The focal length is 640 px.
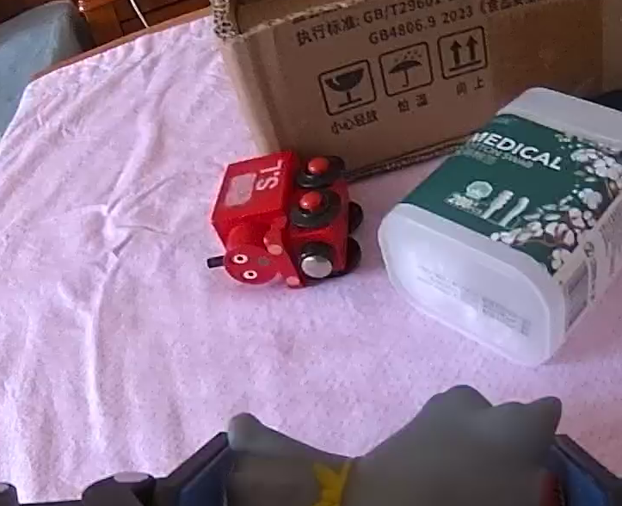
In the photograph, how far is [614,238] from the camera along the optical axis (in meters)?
0.172

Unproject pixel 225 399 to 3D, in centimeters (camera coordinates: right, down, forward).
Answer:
(-2.8, 4.7, 20.2)

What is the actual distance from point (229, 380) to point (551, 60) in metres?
0.183

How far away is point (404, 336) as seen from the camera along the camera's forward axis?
0.204 metres

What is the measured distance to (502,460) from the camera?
0.115 metres

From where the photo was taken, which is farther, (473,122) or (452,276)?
(473,122)

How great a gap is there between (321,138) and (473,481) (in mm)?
167

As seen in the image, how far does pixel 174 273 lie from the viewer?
0.837 ft

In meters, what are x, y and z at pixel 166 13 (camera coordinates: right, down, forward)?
(-0.230, -0.369, 0.930)

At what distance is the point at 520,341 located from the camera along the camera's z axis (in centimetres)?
17.3

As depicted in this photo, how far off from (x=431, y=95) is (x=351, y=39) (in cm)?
4.3

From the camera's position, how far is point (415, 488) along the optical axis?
4.49 inches

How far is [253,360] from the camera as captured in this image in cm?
21.2

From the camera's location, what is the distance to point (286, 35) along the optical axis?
221 millimetres

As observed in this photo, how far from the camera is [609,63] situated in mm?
256

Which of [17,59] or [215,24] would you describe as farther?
[17,59]

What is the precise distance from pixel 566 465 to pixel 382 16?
0.172 m

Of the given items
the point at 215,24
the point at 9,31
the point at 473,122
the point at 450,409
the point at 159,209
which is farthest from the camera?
the point at 9,31

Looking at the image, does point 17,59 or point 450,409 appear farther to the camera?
point 17,59

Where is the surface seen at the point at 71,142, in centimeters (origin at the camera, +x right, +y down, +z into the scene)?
(-14.7, -6.8, 37.0)

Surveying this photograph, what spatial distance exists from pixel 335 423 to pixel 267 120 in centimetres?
11.7

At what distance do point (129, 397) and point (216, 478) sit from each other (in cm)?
9.9

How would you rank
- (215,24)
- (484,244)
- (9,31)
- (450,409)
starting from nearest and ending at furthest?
(450,409) < (484,244) < (215,24) < (9,31)
